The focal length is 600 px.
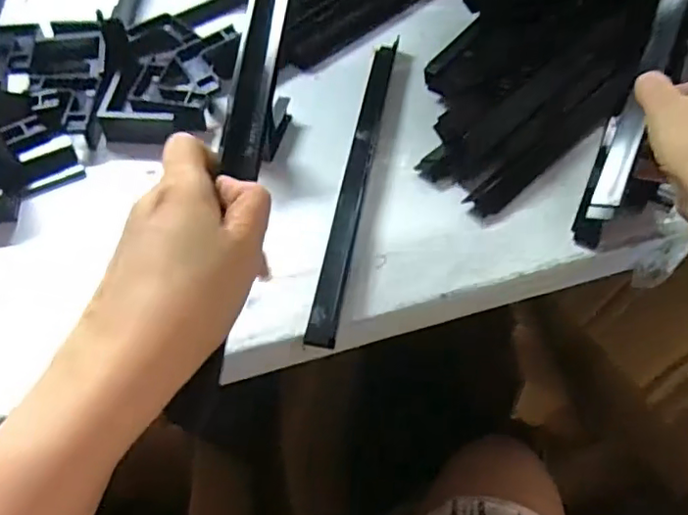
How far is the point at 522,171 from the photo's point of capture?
0.426 m

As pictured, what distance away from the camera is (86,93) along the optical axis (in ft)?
1.483

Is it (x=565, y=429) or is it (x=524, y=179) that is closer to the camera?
(x=524, y=179)

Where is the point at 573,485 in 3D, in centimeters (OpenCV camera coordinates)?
(26.8, 26.6, 70.2)

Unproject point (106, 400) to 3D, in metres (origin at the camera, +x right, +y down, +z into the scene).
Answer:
(-0.093, 0.056, 0.236)

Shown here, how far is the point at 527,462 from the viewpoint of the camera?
0.634 meters

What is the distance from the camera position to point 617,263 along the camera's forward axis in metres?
0.410

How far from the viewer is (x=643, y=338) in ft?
1.702

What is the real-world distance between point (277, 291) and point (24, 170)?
200 mm

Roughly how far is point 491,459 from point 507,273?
1.149 feet

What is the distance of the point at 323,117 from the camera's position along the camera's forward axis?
0.468m

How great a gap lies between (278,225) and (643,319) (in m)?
0.335

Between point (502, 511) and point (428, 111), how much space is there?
0.354 metres

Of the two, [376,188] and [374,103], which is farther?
[374,103]

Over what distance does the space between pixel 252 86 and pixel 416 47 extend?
24.3cm

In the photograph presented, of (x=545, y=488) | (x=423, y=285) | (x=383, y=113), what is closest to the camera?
(x=423, y=285)

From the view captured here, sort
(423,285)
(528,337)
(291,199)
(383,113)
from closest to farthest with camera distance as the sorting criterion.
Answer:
(423,285) → (291,199) → (383,113) → (528,337)

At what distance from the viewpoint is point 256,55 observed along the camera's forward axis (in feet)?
1.083

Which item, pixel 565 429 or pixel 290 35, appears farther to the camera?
pixel 565 429

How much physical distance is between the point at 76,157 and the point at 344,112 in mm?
202

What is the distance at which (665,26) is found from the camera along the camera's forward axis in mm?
425

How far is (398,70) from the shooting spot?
50.2 cm

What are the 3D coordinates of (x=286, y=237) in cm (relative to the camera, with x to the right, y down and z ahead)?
(-3.8, -1.3, 39.5)
